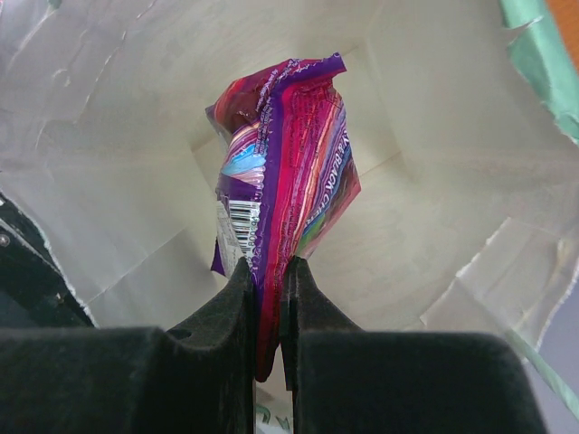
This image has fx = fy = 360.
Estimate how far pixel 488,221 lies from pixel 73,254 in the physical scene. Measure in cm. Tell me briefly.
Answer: Approximately 17.5cm.
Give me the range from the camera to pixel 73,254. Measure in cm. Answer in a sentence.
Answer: Pixel 73,254 sits about 11.8cm away.
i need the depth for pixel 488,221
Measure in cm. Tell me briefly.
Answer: Around 16.9cm.
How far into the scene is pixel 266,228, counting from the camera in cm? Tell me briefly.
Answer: Estimated at 11.5cm.
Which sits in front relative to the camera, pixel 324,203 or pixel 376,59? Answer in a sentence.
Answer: Pixel 324,203 is in front.
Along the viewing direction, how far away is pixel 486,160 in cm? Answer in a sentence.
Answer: Pixel 486,160 sits about 18.3cm away.
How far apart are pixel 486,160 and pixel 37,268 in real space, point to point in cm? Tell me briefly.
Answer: Somewhere around 42.0cm.
